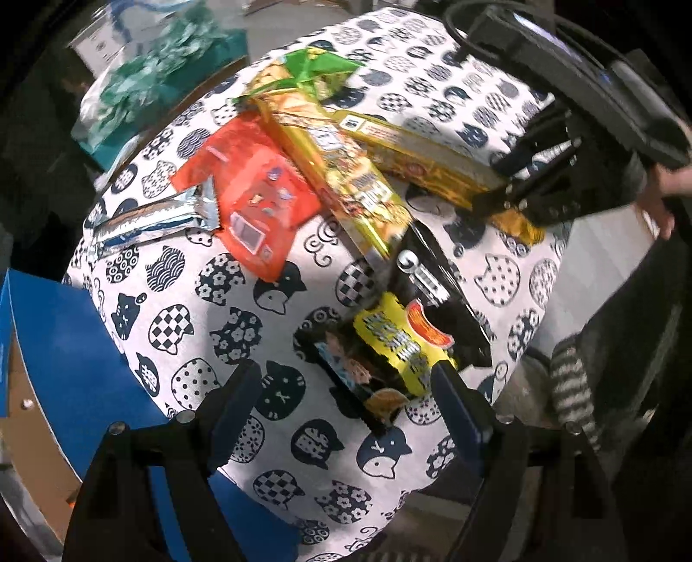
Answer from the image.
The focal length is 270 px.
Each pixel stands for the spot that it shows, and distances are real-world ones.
Input: I want to know how far the spot at pixel (x=407, y=331) is from the spot at pixel (x=381, y=430).
Output: 75 mm
Input: How distant is the spot at pixel (x=388, y=378) from the black-and-yellow snack bag at pixel (x=402, y=341)?
Output: 23 mm
